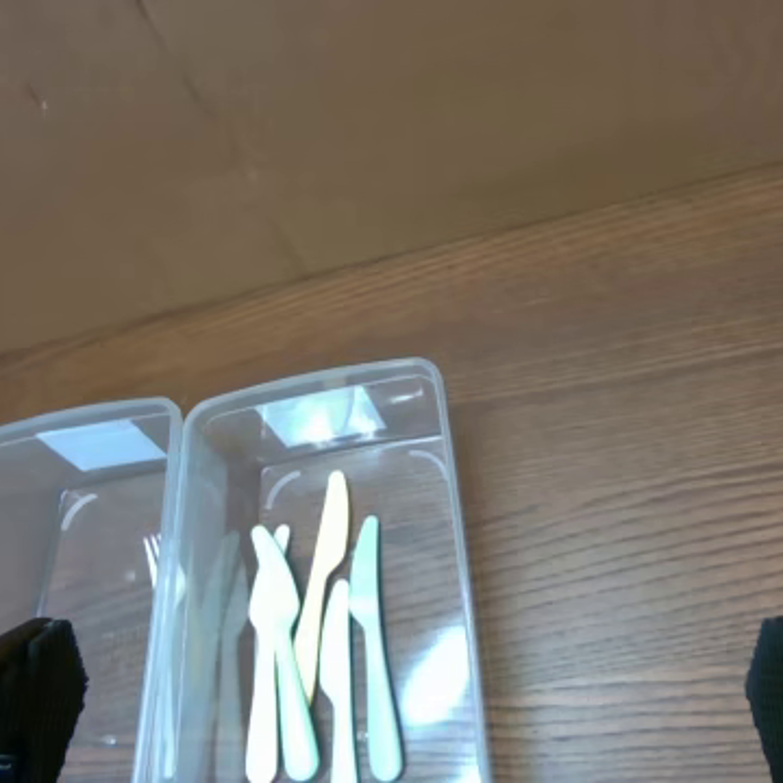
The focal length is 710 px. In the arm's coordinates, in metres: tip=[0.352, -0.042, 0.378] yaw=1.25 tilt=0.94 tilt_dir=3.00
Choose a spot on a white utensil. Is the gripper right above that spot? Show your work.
White utensil: at (333, 533)
Where the gripper would land: (563, 740)
Error right in the image ≈ -0.153 m
Error up in the image ≈ 0.138 m
Image right, in the arm's axes = (cos(yaw), sin(yaw)) = (cos(1.25), sin(1.25)) = (0.315, 0.949)
Image up, in the arm's axes = (-sin(yaw), cos(yaw)) = (-0.949, 0.315)
Move = error right × image right + error up × image up = -0.153 × (0.315, 0.949) + 0.138 × (-0.949, 0.315) = (-0.179, -0.102) m
Goal = tip + move = (0.352, -0.042) + (-0.179, -0.102) = (0.173, -0.144) m
Length of the move = √((-0.179)² + (-0.102)²) = 0.206 m
Lined up (within 0.02 m)? 0.206 ≥ 0.02, so no
